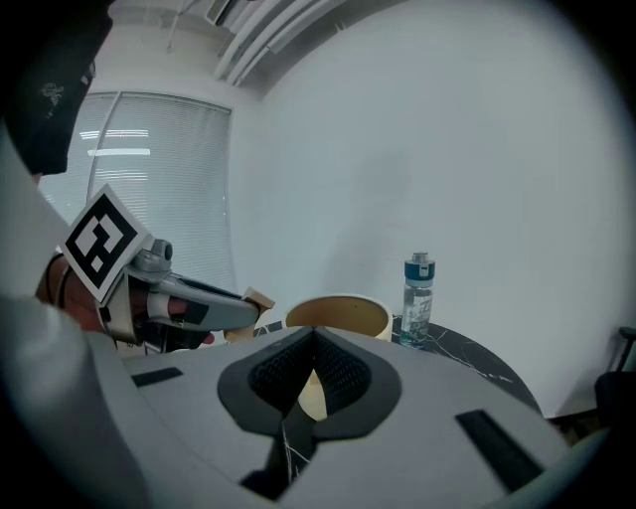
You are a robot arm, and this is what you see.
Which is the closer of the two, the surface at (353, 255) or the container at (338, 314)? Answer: container at (338, 314)
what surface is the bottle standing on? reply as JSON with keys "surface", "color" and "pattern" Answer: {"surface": "table", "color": "black", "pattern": "white marble-like veins"}
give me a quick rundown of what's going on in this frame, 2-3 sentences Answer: A wrist-type camera looks past its own dark gripper jaws toward a round cream container and a clear bottle with a blue cap. On the left, a person is using another hand-held gripper with a black and white marker on it, which is at a small tan piece beside the container. Behind them are a plain pale wall and a window with blinds.
